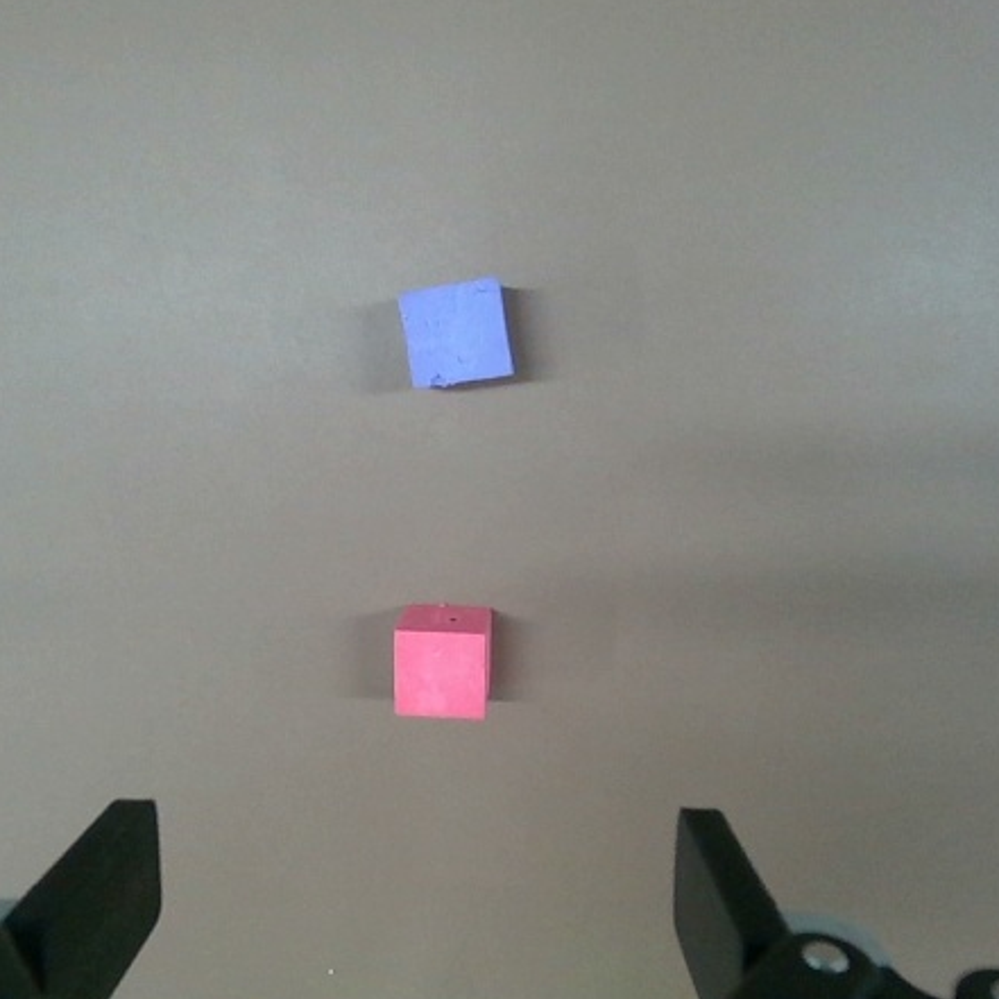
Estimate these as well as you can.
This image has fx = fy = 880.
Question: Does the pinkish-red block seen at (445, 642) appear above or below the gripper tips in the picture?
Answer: Above

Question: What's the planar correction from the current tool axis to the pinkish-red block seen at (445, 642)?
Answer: Left 9 mm and down 49 mm

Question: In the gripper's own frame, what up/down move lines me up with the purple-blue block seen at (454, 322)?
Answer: Up 152 mm

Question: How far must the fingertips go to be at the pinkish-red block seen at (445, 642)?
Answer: About 408 mm

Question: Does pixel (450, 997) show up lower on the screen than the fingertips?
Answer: Yes

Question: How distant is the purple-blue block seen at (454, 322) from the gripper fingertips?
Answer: About 412 mm

